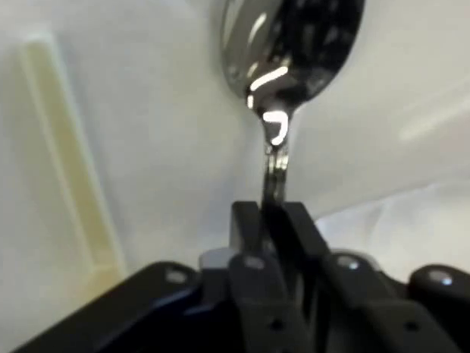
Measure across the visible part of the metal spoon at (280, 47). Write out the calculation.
True size ≈ 3.4 cm
Opposite edges: (221, 21), (336, 72)
Size in the image = √((336 - 221)² + (72 - 21)²) = 126 px
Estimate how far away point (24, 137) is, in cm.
15.4
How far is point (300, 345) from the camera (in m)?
0.092
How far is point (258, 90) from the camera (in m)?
0.148
